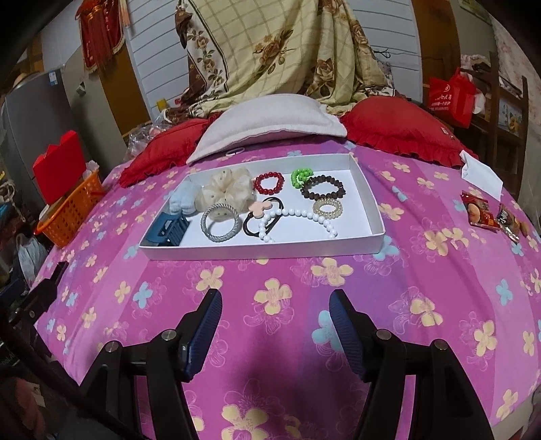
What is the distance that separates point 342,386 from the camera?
13.7 centimetres

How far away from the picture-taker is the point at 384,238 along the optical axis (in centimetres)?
22.6

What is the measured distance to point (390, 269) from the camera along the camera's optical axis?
0.20m

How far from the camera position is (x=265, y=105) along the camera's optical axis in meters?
0.48

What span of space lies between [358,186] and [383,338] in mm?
282

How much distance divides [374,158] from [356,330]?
40.8 cm

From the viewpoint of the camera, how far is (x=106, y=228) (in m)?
0.41

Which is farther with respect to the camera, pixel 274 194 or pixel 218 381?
pixel 274 194

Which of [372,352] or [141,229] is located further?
[141,229]

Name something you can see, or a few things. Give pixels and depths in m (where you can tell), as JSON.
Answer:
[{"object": "silver bangle", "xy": [219, 221]}, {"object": "cream scrunchie", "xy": [227, 186], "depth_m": 0.340}, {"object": "dark bead bracelet", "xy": [323, 189]}, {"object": "black hair tie", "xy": [260, 209]}, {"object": "white tray", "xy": [367, 189], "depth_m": 0.266}, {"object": "white bead string", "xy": [294, 216]}]

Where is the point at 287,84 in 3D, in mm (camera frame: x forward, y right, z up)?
(726, 66, 679)

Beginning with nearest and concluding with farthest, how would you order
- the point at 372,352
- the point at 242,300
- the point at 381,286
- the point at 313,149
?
the point at 372,352 < the point at 381,286 < the point at 242,300 < the point at 313,149

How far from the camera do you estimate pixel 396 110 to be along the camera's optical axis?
388 mm

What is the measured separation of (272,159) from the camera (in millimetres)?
370

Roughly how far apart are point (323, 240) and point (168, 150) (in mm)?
582

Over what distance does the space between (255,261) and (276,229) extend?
0.06m

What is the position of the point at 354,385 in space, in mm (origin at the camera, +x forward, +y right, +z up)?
(135, 69, -123)

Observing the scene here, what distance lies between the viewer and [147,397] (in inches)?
5.73
